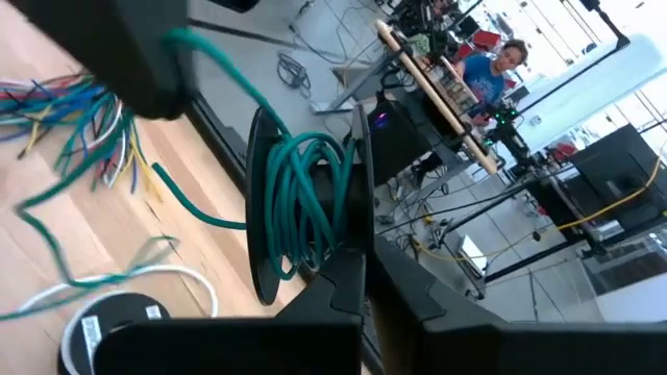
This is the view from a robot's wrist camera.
Point (508, 265) is at a depth of 9.7 feet.
The distance between the lens and point (409, 111) is 7.9 feet.
Point (427, 120) has a depth from the camera of 7.8 feet.
In this image, the depth of point (437, 271) is roughly 8.1 feet.
Point (255, 24) sits 8.7 feet from the camera.
